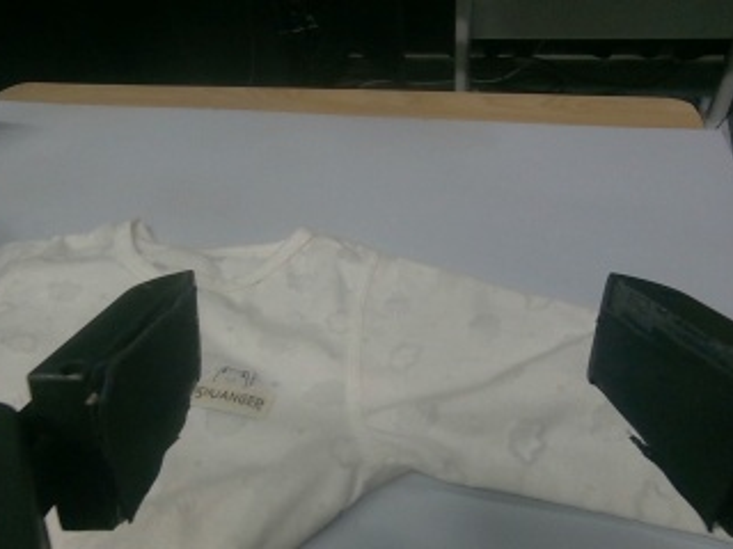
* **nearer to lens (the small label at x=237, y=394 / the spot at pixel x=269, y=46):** the small label at x=237, y=394
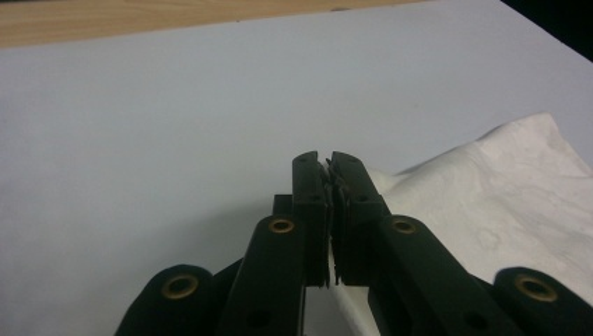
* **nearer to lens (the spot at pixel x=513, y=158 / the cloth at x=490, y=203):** the cloth at x=490, y=203
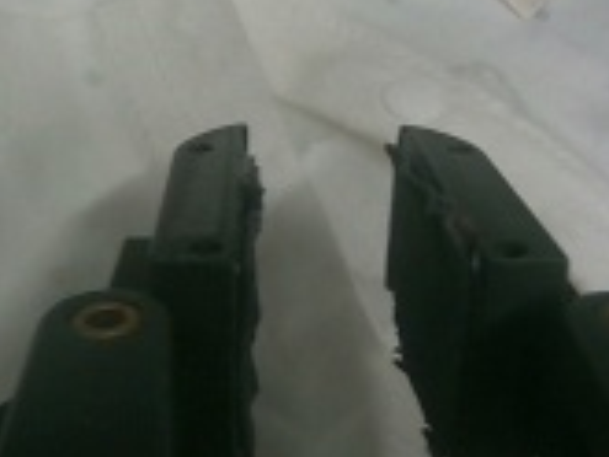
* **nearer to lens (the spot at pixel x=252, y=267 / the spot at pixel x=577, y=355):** the spot at pixel x=577, y=355
